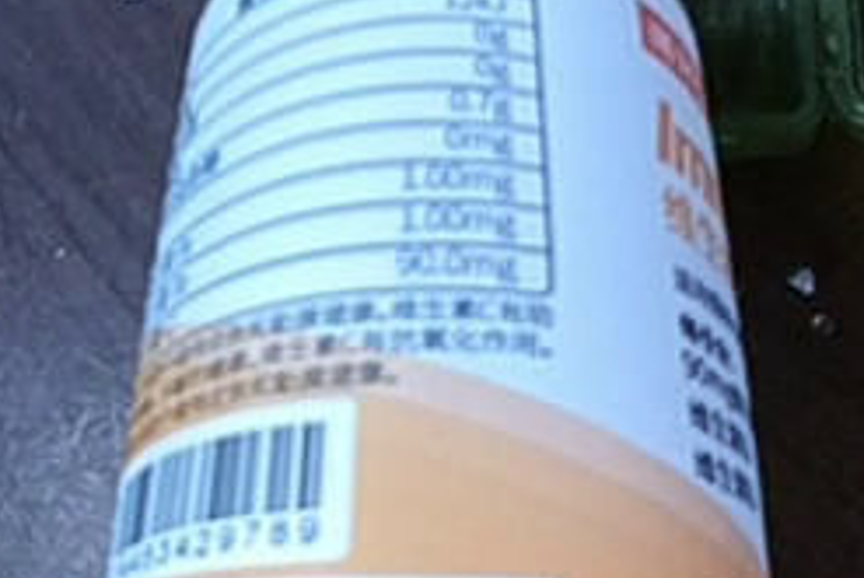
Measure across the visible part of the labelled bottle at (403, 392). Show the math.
Physical size ≈ 4.5 cm
Edges: (138, 392), (743, 392)
Size in pixels = 743 - 138 = 605 px
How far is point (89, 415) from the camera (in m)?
0.172
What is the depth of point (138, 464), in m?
0.082
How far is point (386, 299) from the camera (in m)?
0.078
